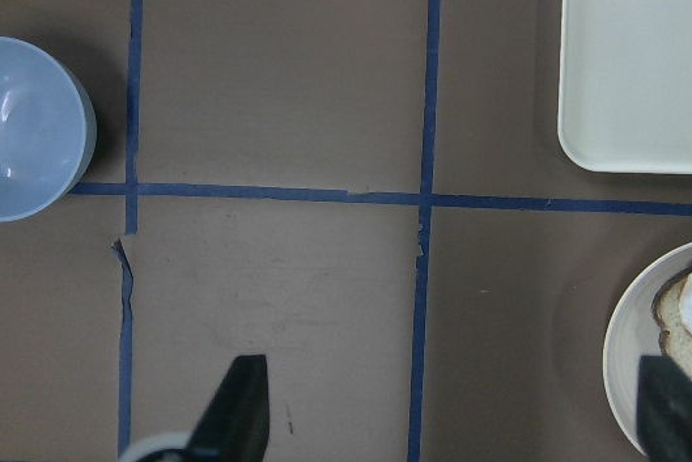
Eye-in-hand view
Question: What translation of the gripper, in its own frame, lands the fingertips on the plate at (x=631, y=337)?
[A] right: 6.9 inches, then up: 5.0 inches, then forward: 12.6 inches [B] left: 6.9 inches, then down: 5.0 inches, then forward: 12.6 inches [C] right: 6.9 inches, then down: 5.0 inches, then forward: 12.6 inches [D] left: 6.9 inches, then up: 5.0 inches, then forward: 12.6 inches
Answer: C

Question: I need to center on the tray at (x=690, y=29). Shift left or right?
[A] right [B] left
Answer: A

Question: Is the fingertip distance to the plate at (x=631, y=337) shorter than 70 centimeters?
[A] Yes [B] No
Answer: A

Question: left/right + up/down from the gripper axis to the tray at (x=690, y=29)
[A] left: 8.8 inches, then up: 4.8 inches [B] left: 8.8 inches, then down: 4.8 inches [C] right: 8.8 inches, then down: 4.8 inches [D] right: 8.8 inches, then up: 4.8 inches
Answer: D

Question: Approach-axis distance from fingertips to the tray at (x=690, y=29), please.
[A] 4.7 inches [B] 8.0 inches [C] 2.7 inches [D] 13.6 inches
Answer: D

